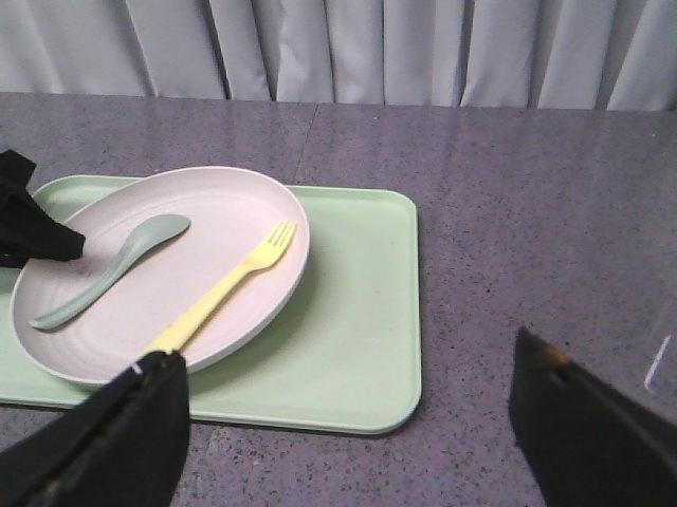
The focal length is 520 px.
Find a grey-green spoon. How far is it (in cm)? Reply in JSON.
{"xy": [153, 231], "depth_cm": 45.9}
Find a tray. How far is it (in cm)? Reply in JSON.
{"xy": [334, 364], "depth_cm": 36.2}
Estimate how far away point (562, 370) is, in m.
0.096
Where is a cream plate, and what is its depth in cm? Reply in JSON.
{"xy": [234, 205], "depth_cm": 48.7}
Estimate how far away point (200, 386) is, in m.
0.350
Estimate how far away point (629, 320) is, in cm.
39.5
